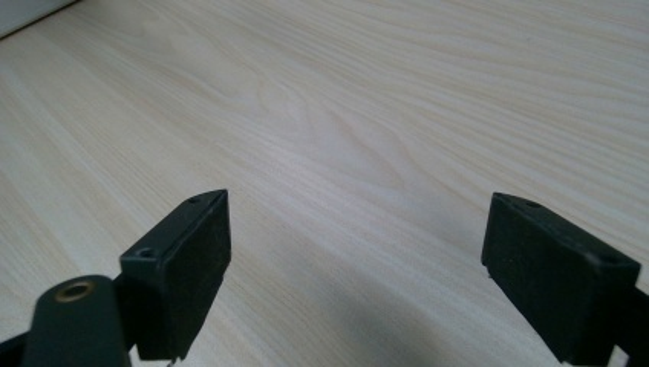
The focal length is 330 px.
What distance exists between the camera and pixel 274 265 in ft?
0.506

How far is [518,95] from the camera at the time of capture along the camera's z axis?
19.8 centimetres

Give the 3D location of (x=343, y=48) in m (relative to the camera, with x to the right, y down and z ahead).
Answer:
(0.014, -0.095, 0.234)

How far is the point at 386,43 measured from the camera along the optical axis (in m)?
0.233

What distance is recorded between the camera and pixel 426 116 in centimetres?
19.4

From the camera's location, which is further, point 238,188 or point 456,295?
point 238,188

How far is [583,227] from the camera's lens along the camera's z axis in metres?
0.153

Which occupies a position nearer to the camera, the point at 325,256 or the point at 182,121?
the point at 325,256

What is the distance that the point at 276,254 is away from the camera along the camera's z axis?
157 millimetres

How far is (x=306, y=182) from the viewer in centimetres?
17.7

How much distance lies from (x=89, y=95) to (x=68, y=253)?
119mm

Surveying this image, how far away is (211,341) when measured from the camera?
5.46 inches

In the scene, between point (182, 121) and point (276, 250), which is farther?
point (182, 121)

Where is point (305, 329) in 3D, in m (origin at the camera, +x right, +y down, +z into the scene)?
(-0.008, 0.061, 0.139)

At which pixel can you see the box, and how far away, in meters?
(23,16), 0.278 meters

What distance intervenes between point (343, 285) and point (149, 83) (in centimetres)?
19.2

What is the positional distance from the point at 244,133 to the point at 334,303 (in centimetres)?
11.1

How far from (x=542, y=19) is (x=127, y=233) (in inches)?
11.80
